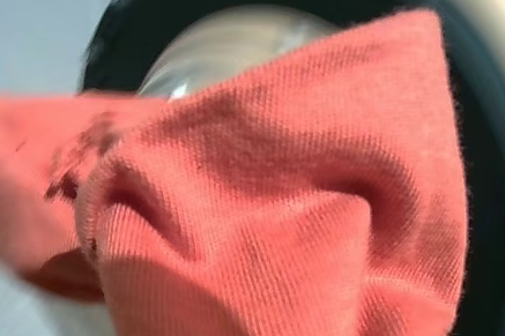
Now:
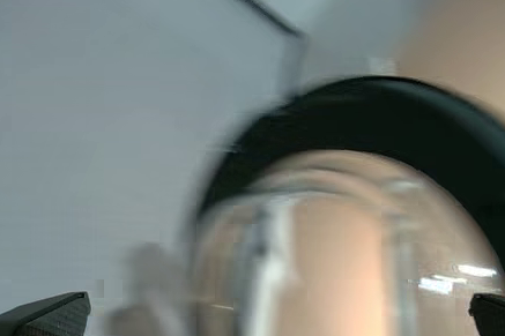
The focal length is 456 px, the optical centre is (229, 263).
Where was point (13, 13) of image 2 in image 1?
out of view
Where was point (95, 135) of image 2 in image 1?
out of view
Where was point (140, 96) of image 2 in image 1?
out of view
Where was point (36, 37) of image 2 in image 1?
out of view
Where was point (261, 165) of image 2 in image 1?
[140, 61]
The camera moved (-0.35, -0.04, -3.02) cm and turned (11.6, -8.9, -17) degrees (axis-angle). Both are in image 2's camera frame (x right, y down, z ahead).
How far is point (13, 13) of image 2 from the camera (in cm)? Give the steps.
Same point in image 1: out of view, so can't triangulate
Depth by eye ≈ 96.5 cm
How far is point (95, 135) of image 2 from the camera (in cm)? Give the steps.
Same point in image 1: out of view, so can't triangulate
Depth by eye ≈ 92.6 cm
